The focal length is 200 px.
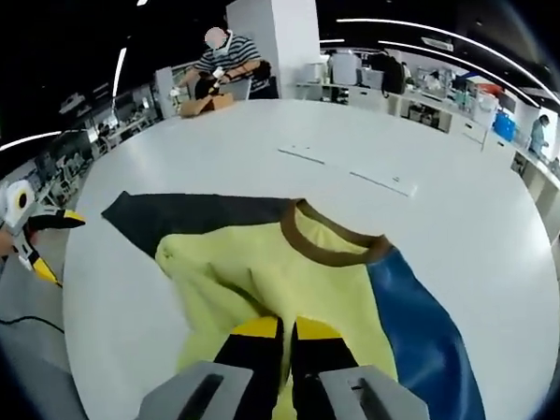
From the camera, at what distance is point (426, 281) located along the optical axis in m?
0.160

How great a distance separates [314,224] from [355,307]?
113mm

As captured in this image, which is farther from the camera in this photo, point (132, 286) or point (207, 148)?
point (207, 148)

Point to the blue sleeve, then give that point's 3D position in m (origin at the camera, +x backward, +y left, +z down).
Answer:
(424,327), at (-0.120, -0.132, 0.104)

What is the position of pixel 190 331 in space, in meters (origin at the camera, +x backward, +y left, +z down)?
(-0.146, 0.085, 0.112)

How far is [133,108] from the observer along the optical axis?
147.06 inches

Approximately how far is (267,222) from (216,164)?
0.789 feet

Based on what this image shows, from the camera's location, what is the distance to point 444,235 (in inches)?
7.90

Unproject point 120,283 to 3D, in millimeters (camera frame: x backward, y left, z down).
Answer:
(-190, 219, 95)

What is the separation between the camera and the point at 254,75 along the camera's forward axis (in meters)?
1.231

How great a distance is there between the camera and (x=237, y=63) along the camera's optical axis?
110.9 cm

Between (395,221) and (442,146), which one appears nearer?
(395,221)

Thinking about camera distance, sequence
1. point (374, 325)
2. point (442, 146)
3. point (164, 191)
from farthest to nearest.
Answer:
point (442, 146)
point (164, 191)
point (374, 325)

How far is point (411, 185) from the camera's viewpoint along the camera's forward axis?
0.289 m

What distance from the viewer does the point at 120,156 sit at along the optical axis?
2.556 feet

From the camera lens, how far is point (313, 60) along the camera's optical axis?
246.3 cm

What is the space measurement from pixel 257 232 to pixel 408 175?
0.295 meters

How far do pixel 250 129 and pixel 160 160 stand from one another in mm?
303

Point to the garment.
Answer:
[284,290]
